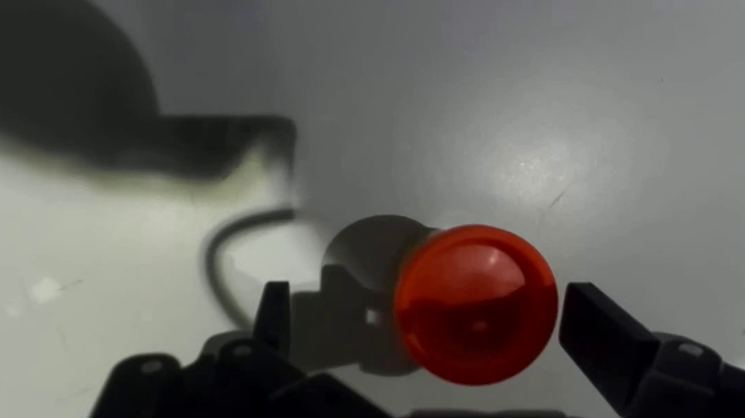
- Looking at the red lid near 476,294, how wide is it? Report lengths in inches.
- about 2.0 inches
